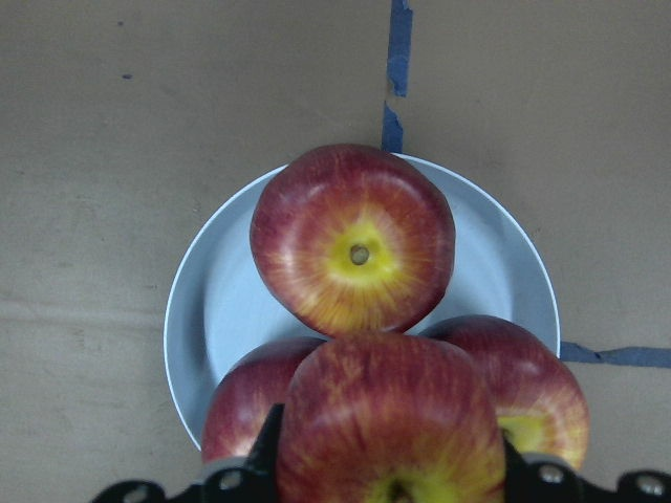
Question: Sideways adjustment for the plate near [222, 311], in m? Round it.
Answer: Left by 0.07 m

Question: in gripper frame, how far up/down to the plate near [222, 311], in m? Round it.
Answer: Up by 0.02 m

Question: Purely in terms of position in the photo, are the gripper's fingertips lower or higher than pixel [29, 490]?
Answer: Higher

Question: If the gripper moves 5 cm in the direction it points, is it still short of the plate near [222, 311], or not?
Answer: Yes

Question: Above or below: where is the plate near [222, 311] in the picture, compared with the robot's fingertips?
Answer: Above

